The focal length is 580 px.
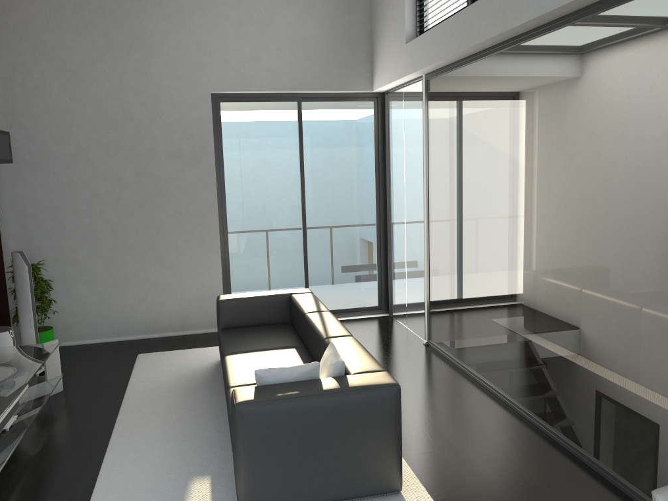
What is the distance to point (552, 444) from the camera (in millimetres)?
3836

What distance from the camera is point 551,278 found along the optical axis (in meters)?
3.80

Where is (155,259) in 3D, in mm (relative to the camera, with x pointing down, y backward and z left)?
(96, -6511, 1989)

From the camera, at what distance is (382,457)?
321cm

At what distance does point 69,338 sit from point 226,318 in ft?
7.09

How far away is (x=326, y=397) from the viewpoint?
122 inches

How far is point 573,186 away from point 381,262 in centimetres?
385

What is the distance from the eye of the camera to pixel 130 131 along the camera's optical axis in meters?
6.28

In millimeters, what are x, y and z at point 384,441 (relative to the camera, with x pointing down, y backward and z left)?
(1046, -3197, -278)

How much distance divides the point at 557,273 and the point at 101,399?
3.71 meters

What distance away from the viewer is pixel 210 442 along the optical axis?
157 inches

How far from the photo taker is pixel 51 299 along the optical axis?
6.32 meters

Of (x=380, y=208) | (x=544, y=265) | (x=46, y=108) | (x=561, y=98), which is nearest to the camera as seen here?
(x=561, y=98)

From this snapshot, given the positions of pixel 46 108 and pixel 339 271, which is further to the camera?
pixel 339 271

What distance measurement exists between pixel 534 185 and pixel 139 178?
4245mm

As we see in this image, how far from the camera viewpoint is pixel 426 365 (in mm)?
5412

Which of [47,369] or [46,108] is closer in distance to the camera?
[47,369]

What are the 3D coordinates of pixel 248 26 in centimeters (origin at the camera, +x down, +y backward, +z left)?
(-246, -641, 94)

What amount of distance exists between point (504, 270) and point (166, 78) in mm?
4135

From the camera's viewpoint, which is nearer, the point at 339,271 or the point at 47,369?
the point at 47,369

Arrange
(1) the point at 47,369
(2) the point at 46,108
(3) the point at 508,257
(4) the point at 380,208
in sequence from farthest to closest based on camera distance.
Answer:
(4) the point at 380,208 > (2) the point at 46,108 > (1) the point at 47,369 > (3) the point at 508,257

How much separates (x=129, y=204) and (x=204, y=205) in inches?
31.2

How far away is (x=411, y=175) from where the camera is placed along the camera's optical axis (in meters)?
6.20
